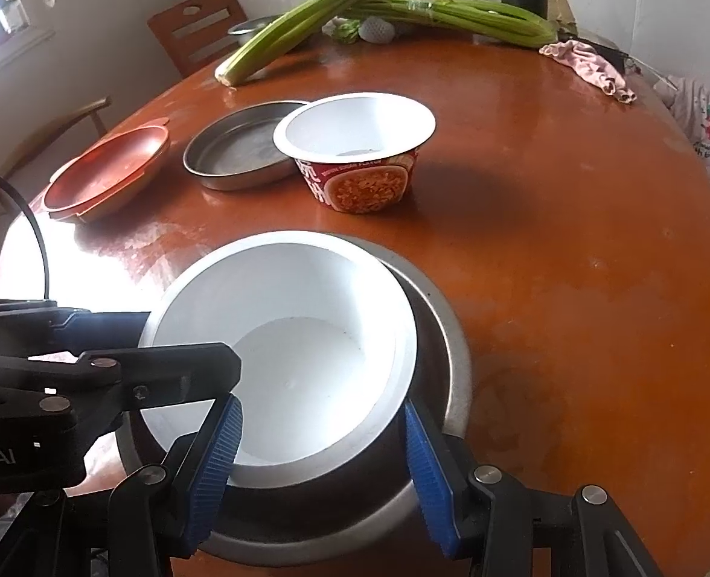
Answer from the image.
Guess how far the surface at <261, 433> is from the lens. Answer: 14.3 cm.
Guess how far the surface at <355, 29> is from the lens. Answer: 55.2 cm.
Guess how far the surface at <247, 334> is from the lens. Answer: 17.0 cm.
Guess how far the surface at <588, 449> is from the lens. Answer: 14.2 cm.
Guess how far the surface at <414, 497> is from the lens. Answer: 10.3 cm.
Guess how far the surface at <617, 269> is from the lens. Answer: 20.6 cm.
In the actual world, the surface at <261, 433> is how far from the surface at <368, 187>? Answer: 15.8 cm.
